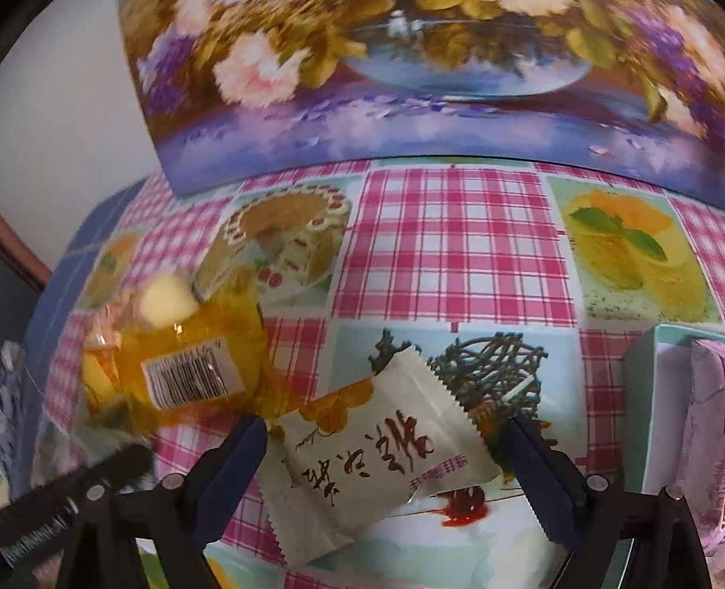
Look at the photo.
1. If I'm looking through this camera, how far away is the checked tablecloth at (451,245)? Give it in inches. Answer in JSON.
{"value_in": 6.4}
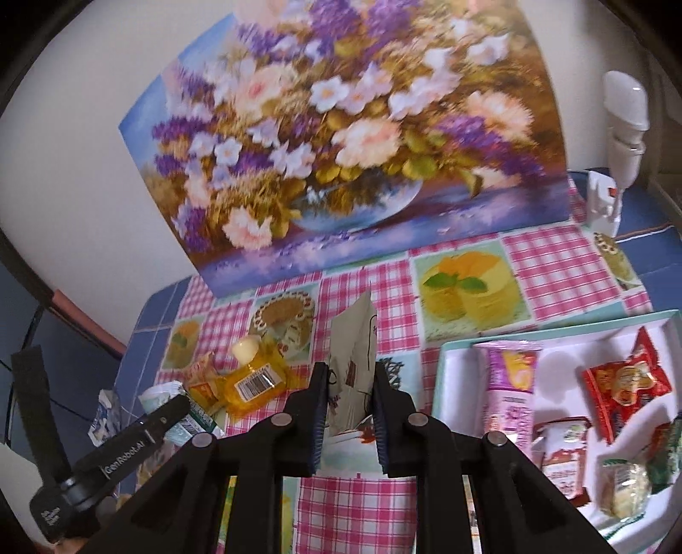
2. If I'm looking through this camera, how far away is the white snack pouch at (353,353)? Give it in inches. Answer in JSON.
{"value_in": 4.3}
